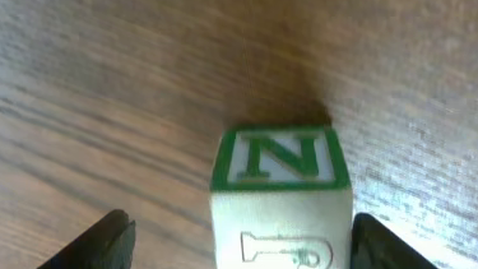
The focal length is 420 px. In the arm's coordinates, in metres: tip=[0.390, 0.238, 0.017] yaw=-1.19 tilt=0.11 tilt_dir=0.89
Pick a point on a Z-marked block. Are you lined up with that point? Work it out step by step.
Z-marked block: at (281, 180)
Going straight down, the gripper lands at: (237, 233)
Error right in the picture ≈ 0.010 m
Error up in the picture ≈ 0.013 m
Picture right, in the arm's axes = (cos(yaw), sin(yaw)) = (cos(-1.19), sin(-1.19)) = (0.372, -0.928)
Picture up, in the arm's axes = (-sin(yaw), cos(yaw)) = (0.928, 0.372)
Move = error right × picture right + error up × picture up = 0.010 × (0.372, -0.928) + 0.013 × (0.928, 0.372) = (0.016, -0.004) m
Target = tip + move = (0.390, 0.238) + (0.016, -0.004) = (0.406, 0.234) m
Distance to move = √(0.016² + (-0.004)²) = 0.016 m
Lined up (within 0.02 m)? 0.016 < 0.02, so yes
